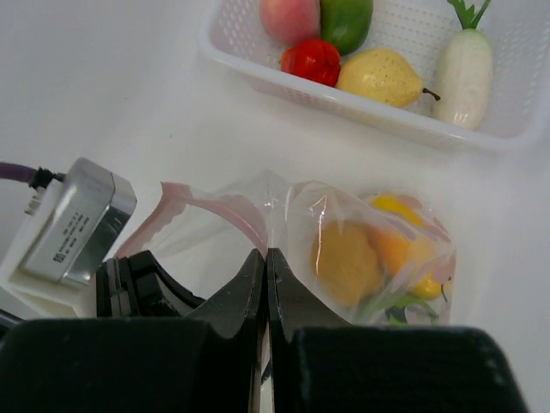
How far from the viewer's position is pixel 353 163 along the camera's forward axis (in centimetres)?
40.9

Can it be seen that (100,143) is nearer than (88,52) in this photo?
Yes

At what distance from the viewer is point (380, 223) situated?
1.194 feet

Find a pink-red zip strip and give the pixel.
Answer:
[229,209]

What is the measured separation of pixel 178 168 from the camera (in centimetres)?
42.2

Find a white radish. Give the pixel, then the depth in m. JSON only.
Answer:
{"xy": [464, 73], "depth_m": 0.362}

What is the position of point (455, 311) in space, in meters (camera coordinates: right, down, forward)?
(0.197, 0.112, 0.365)

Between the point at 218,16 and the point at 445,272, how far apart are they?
362 millimetres

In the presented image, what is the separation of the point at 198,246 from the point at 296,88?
0.212 metres

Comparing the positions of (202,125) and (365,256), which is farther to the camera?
(202,125)

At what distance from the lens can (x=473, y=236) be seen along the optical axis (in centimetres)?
38.1

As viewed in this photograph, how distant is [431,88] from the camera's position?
1.368ft

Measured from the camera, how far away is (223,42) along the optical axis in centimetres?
36.9

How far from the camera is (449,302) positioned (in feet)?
1.168

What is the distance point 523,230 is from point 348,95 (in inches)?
10.18

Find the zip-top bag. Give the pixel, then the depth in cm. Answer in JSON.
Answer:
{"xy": [292, 215], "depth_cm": 39.6}

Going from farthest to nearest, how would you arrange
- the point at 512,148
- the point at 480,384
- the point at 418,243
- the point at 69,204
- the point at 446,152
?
the point at 446,152
the point at 418,243
the point at 512,148
the point at 69,204
the point at 480,384

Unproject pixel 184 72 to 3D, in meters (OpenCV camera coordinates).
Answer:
(-0.122, -0.184, 0.451)

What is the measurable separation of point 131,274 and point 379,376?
0.160 metres

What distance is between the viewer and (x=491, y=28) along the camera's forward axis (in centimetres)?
42.0
